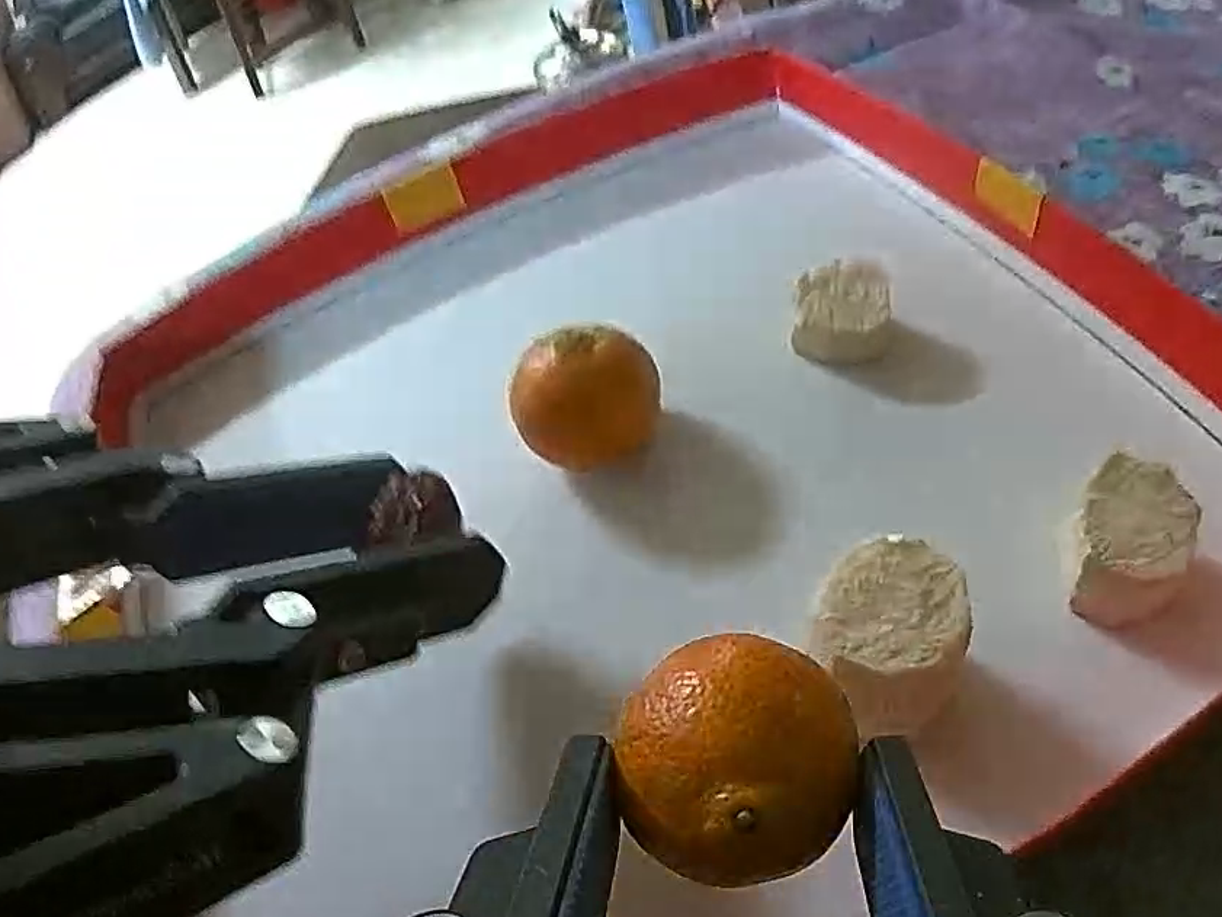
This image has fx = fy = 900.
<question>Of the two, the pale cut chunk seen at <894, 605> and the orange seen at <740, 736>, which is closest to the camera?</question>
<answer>the orange</answer>
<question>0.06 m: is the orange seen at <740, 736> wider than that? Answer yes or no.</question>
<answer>no</answer>
